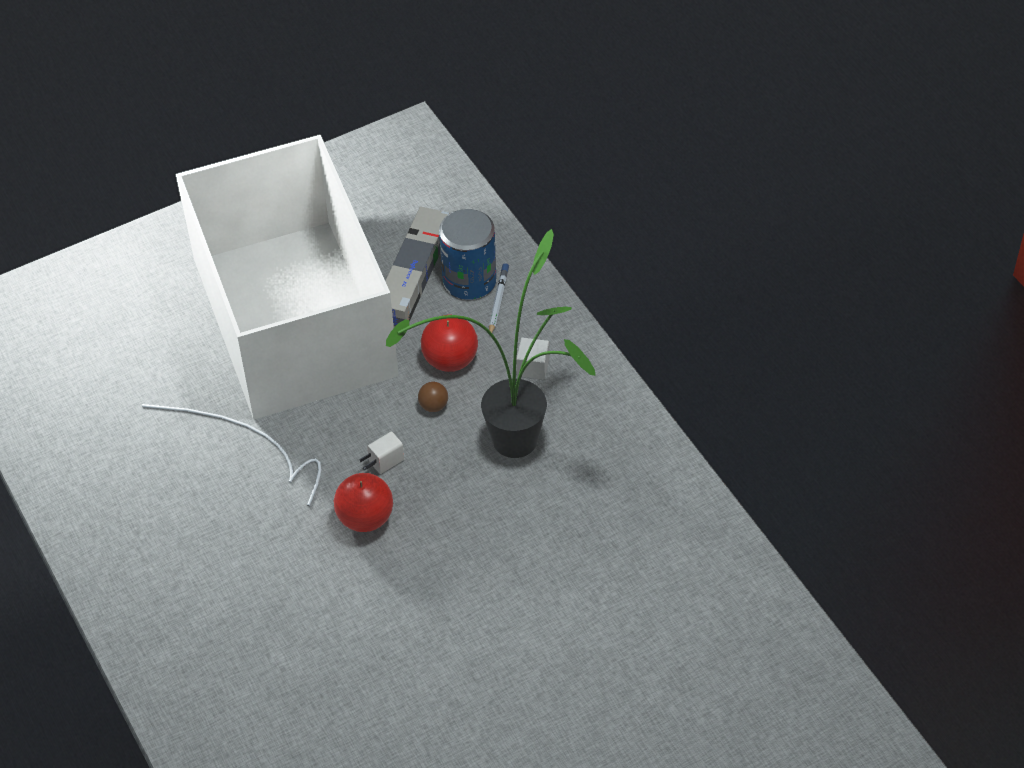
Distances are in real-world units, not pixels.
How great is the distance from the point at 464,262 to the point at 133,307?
46.3cm

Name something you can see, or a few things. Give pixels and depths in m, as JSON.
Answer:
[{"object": "cube", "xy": [538, 364], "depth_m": 2.722}, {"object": "can", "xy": [468, 254], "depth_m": 2.756}]

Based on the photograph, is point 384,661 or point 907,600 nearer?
point 384,661

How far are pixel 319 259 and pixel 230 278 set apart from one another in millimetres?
125

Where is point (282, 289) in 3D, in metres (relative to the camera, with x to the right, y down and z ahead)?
(-0.315, -0.130, 2.849)

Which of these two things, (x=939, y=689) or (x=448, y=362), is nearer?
(x=448, y=362)

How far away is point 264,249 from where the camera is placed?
2.896 meters

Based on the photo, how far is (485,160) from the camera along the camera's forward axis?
3.996 metres

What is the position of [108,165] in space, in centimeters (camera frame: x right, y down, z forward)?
(-77.8, -42.1, 400.8)

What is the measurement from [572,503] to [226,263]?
2.050 feet

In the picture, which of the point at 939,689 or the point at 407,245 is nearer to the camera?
the point at 407,245

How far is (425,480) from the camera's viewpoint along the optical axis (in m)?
2.650

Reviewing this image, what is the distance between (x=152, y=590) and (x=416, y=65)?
185.5cm

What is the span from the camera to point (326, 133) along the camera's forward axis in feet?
13.287

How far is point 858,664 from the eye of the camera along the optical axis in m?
2.471

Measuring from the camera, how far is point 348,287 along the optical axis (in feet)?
9.348

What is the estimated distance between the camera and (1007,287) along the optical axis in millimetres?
3772

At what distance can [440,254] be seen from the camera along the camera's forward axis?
2.887 m
